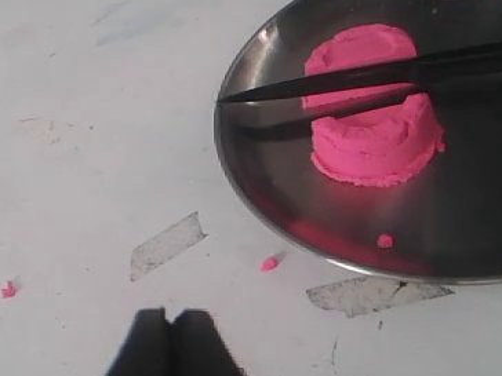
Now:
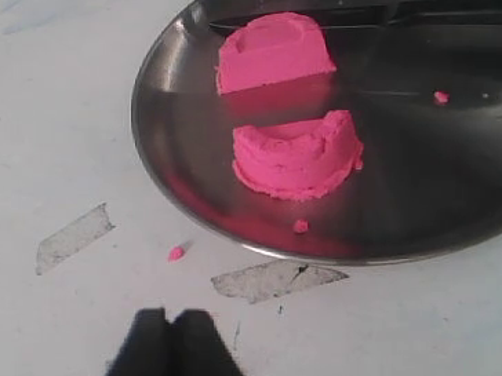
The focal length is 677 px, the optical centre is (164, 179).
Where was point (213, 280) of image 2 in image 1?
[308, 292]
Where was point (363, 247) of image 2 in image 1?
[470, 262]
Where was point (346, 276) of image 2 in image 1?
[451, 292]
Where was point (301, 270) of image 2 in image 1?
[401, 285]
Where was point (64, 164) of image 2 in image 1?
[155, 173]
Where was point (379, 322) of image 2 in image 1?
[489, 341]
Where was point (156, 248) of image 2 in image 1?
[249, 258]
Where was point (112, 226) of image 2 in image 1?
[204, 235]
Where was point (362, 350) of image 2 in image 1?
[470, 369]
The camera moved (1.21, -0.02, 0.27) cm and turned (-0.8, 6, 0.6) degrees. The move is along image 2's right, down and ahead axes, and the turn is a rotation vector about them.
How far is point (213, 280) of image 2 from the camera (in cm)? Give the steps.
In image 1: (308, 292)
Lens distortion: small
With the camera's turn undone = (308, 292) rotated by (0.8, -6, -0.6) degrees = (236, 279)
Parallax in x = 236 - 213 = 23 px
Pixels from centre = 236 - 164 = 72 px
Depth = (focal length × move right - pixels from centre × move ahead) / parallax = (677 × 1.21 - 72 × 0.27) / 23 = (819.17 - 19.44) / 23 = 799.73 / 23 = 34.8 cm
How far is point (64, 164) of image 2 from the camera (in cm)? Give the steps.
In image 1: (155, 173)
Lens distortion: small
With the camera's turn undone = (155, 173) rotated by (0.8, -6, -0.6) degrees = (84, 164)
Parallax in x = 84 - 64 = 20 px
Pixels from centre = 84 - 164 = -80 px
Depth = (focal length × move right - pixels from centre × move ahead) / parallax = (677 × 1.21 - (-80) × 0.27) / 20 = (819.17 - (-21.6)) / 20 = 840.77 / 20 = 42.0 cm
